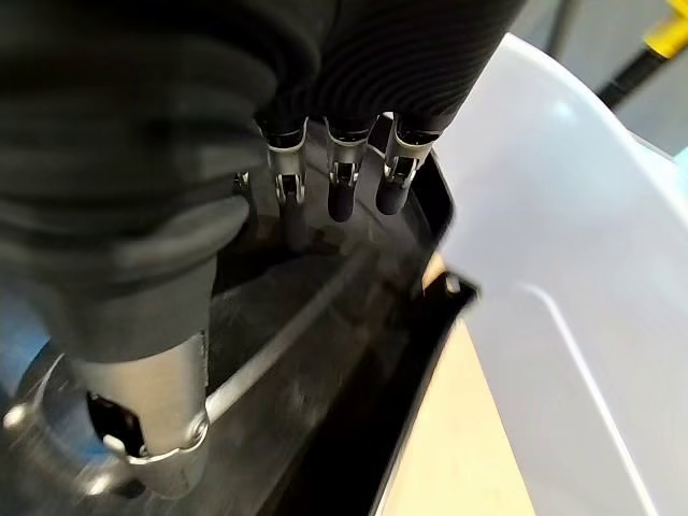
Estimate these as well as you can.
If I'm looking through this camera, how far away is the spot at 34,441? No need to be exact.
11 cm
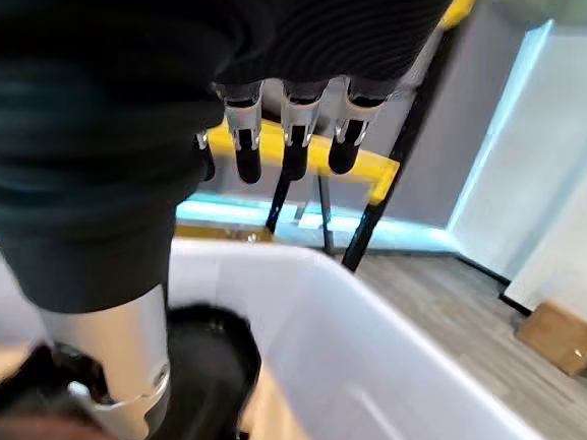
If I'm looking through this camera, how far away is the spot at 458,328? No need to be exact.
130 cm
